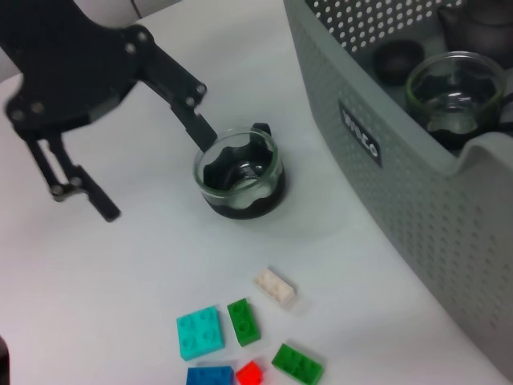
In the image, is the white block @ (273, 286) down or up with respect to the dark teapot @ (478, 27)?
down
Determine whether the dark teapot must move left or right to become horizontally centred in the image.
left
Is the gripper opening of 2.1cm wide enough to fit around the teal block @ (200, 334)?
No.
